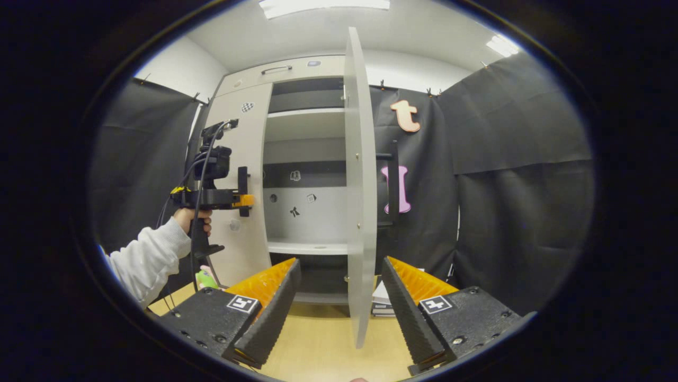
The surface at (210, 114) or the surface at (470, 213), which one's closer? That would be the surface at (210, 114).
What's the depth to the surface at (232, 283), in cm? 16.3 centimeters, roughly.
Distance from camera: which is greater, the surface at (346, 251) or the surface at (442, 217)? The surface at (442, 217) is the farther one.
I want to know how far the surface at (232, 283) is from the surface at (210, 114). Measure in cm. I'd say 24.9 centimeters.
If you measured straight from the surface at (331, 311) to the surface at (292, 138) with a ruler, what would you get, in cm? Roughly 31.2 centimeters in a straight line.
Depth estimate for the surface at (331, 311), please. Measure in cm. It's roughly 20.3 centimeters from the lens.
